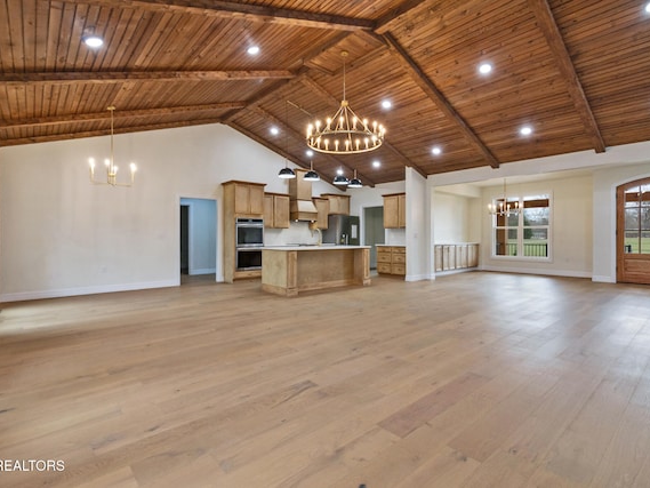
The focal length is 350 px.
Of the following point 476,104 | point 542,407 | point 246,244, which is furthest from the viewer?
point 246,244

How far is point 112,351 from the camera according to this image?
3.53 meters

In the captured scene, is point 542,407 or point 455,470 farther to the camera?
point 542,407

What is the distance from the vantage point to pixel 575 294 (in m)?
6.67

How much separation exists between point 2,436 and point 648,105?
861 cm

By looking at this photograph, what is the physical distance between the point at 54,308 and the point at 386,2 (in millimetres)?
6728

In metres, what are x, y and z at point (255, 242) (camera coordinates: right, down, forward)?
(-1.85, -0.03, 9.27)

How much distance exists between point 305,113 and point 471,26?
4.15 m

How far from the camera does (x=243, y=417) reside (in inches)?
87.1

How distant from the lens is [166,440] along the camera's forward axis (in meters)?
1.96

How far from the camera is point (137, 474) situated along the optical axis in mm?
1671

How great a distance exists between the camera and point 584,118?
19.4 ft

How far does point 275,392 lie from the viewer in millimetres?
2566

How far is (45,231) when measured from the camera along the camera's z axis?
6695 millimetres

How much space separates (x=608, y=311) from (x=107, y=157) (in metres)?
9.48

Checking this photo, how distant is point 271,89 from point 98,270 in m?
5.16

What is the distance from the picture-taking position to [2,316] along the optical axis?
16.9 feet

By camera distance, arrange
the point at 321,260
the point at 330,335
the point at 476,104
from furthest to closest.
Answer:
the point at 321,260, the point at 476,104, the point at 330,335

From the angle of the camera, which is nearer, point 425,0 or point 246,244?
point 425,0

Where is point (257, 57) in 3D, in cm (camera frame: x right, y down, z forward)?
(-106, -294, 551)

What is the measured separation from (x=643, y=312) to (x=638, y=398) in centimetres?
365

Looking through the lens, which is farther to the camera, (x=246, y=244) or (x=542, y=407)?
(x=246, y=244)

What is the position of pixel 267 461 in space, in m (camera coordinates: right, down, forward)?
(-0.29, 1.10, 1.77)
